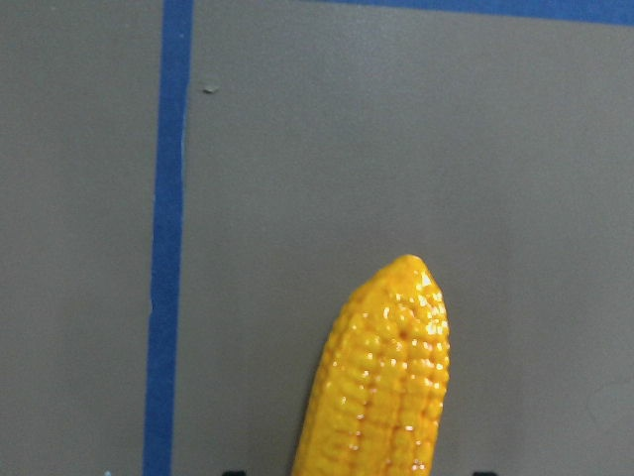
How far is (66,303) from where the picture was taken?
15.9 cm

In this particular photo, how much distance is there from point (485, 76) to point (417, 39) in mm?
28

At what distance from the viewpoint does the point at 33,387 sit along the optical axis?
16.0 cm

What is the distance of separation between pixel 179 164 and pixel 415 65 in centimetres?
9.0

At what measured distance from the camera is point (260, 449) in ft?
0.539

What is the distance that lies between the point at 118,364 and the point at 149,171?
0.069m

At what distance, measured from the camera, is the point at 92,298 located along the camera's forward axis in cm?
15.9

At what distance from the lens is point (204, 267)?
16.0cm

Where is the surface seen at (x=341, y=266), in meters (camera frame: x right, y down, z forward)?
(0.009, 0.011, 0.163)

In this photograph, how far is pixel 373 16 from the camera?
16.0cm

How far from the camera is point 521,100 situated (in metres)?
0.164

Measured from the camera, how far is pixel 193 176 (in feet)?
0.521

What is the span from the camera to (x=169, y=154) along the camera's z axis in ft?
0.519

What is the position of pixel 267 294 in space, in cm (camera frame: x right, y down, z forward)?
(-1.7, 2.0, 16.2)

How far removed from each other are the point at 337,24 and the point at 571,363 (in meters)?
0.150

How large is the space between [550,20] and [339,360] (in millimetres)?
141

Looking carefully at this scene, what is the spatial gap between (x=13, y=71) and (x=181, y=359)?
0.114 m

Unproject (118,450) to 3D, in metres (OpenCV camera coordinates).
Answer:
(-0.071, 0.076, 0.162)
